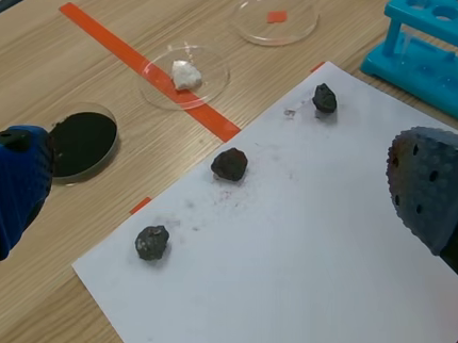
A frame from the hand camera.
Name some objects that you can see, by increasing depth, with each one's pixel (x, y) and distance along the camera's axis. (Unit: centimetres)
1. dark rock: [151, 242], 30.1 cm
2. dark rock: [230, 164], 33.4 cm
3. dark rock: [324, 99], 35.6 cm
4. orange tape strip: [210, 118], 38.5 cm
5. clear petri dish: [85, 142], 38.7 cm
6. white object: [184, 76], 40.7 cm
7. clear petri dish: [156, 85], 42.4 cm
8. red plastic part: [274, 16], 46.0 cm

